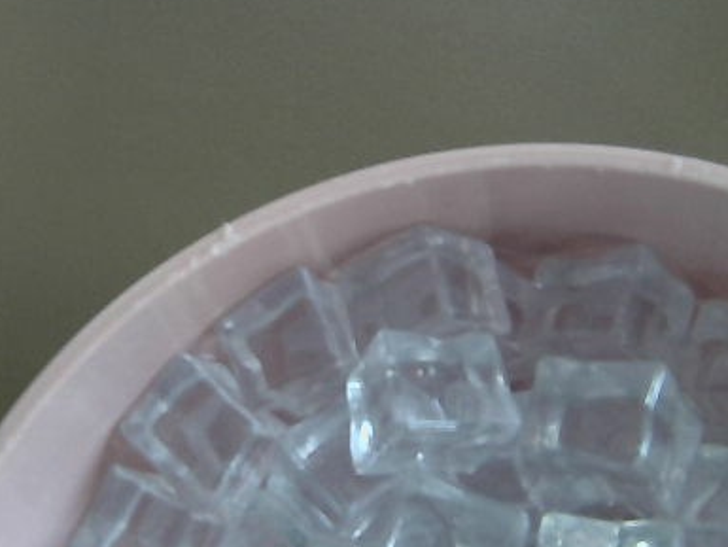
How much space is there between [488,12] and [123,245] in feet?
0.380

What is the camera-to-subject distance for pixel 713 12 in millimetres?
236

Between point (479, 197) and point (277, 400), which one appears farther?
point (277, 400)

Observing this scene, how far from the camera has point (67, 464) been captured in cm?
15.2

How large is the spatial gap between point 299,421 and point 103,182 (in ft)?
0.311

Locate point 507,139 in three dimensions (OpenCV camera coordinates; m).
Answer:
(0.038, -0.036, 0.233)

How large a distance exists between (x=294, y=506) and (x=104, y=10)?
0.467 ft

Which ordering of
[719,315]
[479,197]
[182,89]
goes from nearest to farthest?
[479,197], [719,315], [182,89]

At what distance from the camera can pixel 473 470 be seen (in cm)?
17.8

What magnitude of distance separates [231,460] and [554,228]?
77 mm

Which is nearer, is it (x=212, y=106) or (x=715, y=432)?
(x=715, y=432)

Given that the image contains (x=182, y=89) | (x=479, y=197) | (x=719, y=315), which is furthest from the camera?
(x=182, y=89)

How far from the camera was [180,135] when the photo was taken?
23.1 centimetres

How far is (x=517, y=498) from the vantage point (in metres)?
0.177

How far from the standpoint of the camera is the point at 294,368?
0.175 m

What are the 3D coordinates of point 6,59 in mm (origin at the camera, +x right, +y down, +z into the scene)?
(-98, -58, 230)

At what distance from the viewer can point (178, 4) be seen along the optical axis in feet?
0.761

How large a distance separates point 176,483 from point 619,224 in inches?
3.82

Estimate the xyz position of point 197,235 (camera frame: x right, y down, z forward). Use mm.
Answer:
(-44, -10, 230)

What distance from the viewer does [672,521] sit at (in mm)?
172

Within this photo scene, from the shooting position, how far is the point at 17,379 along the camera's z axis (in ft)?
0.745

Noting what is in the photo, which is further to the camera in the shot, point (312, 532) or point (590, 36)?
point (590, 36)

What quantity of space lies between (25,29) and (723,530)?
205 millimetres
